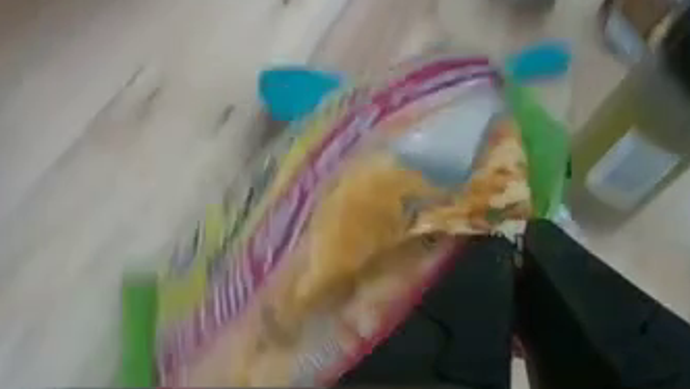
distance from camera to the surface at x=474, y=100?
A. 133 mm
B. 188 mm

A.

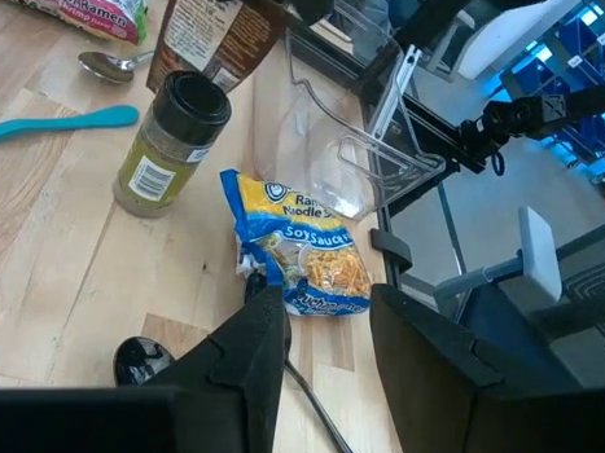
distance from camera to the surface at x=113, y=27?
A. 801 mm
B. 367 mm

B.

